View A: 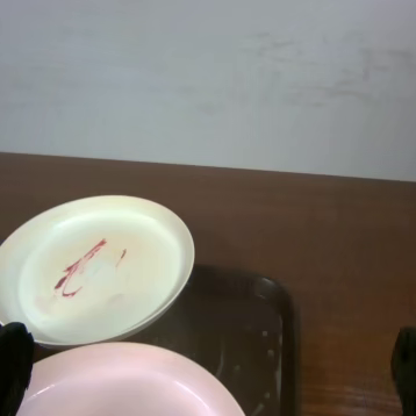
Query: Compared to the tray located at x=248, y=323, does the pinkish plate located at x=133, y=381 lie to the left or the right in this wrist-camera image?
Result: left
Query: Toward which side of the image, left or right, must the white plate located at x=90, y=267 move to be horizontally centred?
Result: right
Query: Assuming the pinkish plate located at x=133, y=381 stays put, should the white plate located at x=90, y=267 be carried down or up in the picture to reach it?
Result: down
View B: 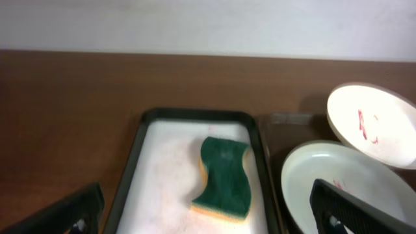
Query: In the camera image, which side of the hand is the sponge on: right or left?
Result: right
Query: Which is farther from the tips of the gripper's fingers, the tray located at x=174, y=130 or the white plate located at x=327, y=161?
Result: white plate
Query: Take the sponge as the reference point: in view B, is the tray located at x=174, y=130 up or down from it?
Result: up
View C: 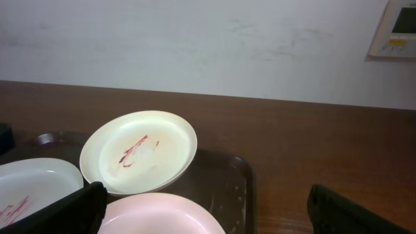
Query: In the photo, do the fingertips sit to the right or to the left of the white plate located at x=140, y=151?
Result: right
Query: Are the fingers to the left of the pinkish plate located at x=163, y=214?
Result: No.
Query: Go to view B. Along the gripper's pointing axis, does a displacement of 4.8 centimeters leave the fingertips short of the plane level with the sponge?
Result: Yes.
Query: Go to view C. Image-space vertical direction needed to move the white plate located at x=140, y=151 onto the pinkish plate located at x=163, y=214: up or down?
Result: down
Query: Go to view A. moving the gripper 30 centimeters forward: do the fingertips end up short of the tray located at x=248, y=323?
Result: No.
